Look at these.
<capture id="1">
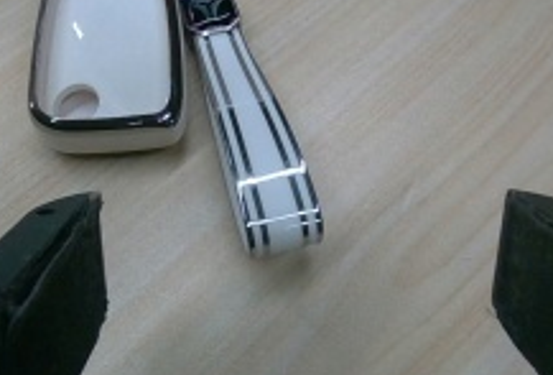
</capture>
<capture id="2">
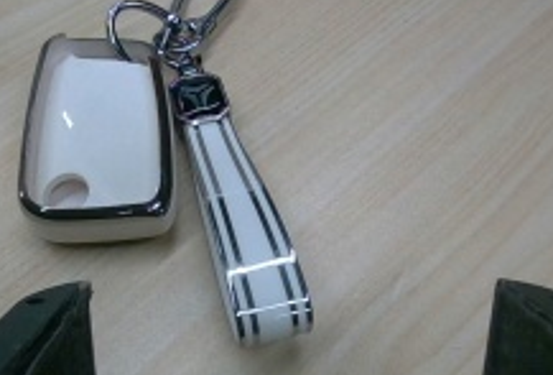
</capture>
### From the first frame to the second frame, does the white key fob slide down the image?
yes

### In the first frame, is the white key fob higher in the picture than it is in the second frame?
yes

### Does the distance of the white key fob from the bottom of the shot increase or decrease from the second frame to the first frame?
increase

